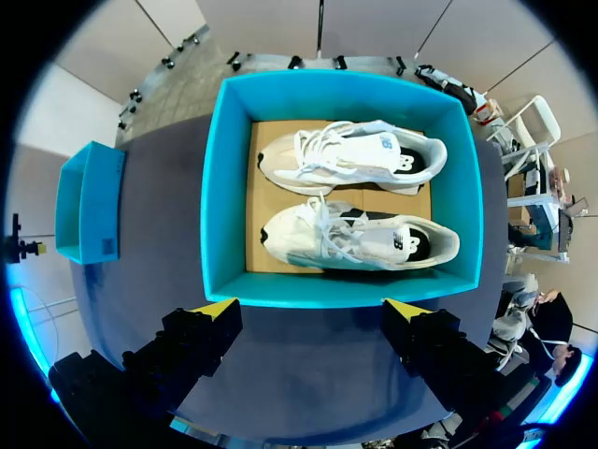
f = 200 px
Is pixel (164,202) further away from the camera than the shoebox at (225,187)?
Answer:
yes
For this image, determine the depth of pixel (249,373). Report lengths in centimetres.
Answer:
In camera coordinates, pixel (249,373) has a depth of 34 centimeters.
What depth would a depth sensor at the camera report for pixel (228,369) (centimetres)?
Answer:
Pixel (228,369) lies at roughly 34 centimeters from the camera.
